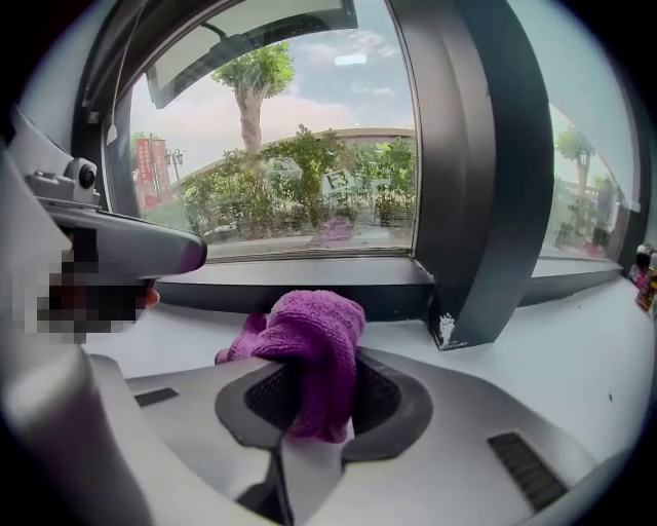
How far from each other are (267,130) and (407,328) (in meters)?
0.319

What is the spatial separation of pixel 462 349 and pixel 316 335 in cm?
15.5

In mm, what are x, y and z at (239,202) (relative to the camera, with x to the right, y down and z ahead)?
(-146, -106, 226)

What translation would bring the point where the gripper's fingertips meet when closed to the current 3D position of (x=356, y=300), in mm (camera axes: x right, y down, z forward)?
(37, -17, 56)

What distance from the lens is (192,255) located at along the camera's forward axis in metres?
0.075

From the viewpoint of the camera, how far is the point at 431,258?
152 millimetres

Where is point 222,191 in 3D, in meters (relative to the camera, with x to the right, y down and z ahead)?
(-0.181, -0.128, 0.220)

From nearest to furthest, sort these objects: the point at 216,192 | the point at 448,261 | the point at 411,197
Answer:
the point at 448,261 < the point at 411,197 < the point at 216,192

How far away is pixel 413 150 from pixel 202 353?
14.20 inches

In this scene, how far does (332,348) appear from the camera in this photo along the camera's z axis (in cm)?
7.4

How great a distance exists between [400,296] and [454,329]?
61mm

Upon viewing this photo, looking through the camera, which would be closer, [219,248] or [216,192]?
[216,192]

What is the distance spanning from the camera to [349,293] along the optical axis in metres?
0.160

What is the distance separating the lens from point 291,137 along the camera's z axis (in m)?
0.176

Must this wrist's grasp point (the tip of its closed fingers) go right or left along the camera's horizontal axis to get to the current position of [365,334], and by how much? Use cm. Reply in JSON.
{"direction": "right", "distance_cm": 4.7}

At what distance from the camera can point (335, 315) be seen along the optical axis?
8.6cm

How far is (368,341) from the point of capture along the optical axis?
149mm

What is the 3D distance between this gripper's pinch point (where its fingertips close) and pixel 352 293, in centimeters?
6.7

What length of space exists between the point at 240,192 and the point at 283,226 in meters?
0.093

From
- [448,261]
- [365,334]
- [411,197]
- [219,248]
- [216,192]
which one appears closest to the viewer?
[448,261]

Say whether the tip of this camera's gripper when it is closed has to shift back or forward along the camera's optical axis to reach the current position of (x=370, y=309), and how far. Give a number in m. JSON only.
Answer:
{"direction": "forward", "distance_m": 0.059}

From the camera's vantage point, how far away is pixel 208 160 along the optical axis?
0.198 m

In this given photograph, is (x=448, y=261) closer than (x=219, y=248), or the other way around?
(x=448, y=261)

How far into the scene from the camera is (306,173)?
19.6cm

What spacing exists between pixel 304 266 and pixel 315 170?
0.440ft

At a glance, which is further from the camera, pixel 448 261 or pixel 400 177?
pixel 400 177

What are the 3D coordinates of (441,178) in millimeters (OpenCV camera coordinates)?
(108, -84, 117)
